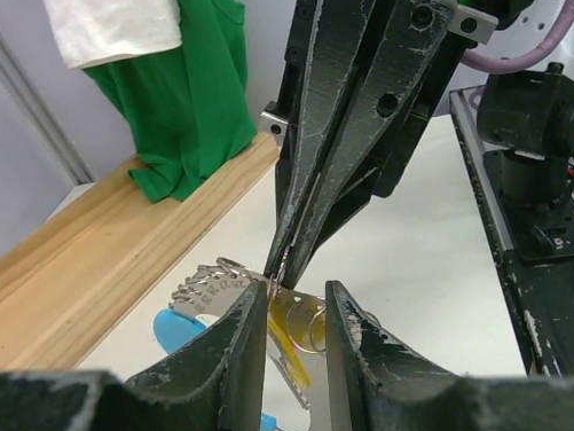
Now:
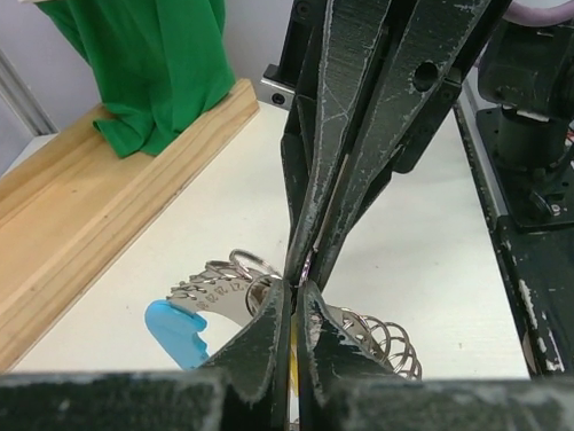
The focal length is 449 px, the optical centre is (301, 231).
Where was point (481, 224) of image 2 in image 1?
[488, 258]
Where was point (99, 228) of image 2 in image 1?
[130, 266]
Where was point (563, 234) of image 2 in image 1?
[567, 266]
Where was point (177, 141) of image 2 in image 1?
[203, 186]
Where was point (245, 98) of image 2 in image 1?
[266, 146]
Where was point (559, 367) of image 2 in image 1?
hidden
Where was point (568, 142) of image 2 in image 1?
[569, 179]
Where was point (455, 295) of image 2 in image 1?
[462, 325]
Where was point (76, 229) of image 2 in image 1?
[109, 269]
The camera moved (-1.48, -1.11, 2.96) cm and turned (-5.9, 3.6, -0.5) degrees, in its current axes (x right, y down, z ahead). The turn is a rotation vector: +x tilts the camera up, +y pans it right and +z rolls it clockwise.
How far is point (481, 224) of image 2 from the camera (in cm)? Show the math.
In image 1: (488, 258)
Lens distortion: small
With the camera's turn undone = (488, 258) rotated by (5.9, -3.6, 0.5) degrees = (455, 213)
Parallax in x = 455 - 481 = -26 px
Pixels from centre = 455 - 301 = 154 px
Depth = (focal length * move right - pixels from centre * move ahead) / parallax = (449 * (-1.48) - 154 * 2.96) / (-26) = (-664.52 - 455.84) / (-26) = -1120.36 / (-26) = 43.1 cm
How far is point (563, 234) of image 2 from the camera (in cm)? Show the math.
In image 1: (567, 266)
Lens distortion: small
With the camera's turn undone = (567, 266) rotated by (5.9, -3.6, 0.5) degrees = (529, 221)
Parallax in x = 529 - 563 = -34 px
Pixels from centre = 529 - 301 = 228 px
Depth = (focal length * move right - pixels from centre * move ahead) / parallax = (449 * (-1.48) - 228 * 2.96) / (-34) = (-664.52 - 674.88) / (-34) = -1339.4 / (-34) = 39.4 cm
